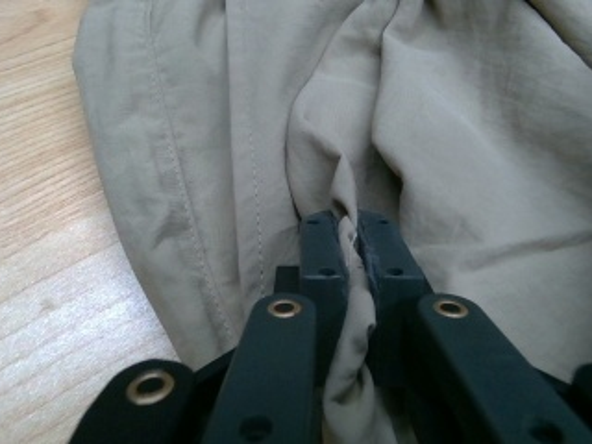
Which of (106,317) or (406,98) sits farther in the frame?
(406,98)

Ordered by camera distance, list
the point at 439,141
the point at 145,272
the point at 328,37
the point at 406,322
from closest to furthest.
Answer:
1. the point at 406,322
2. the point at 145,272
3. the point at 439,141
4. the point at 328,37

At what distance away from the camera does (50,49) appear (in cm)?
14.7

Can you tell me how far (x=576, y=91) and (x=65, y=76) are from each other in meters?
0.175

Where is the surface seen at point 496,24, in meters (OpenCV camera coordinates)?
(0.076, -0.075, 0.150)

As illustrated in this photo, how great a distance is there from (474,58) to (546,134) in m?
0.041

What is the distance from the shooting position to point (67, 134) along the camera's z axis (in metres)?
0.131

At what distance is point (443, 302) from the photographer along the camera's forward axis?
6.9 cm

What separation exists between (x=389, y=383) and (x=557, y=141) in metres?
0.102

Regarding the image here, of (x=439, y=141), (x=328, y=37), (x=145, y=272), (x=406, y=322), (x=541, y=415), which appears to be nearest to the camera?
(x=541, y=415)

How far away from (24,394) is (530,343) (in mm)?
122

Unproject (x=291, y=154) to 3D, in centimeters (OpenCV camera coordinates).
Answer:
(-0.1, -1.9, 11.6)

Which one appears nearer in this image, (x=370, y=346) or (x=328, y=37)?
(x=370, y=346)

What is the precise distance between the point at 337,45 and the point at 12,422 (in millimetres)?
150

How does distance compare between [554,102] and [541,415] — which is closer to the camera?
[541,415]

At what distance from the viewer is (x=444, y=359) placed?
0.189ft

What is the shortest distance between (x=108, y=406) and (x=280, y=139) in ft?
0.278

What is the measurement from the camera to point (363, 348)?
0.074 m

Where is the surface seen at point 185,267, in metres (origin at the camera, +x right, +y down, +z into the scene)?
(-0.026, 0.011, 0.095)

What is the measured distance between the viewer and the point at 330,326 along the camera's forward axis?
2.96 inches

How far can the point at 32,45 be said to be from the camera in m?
0.147

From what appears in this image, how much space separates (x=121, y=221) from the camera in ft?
0.329

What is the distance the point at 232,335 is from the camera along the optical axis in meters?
0.090
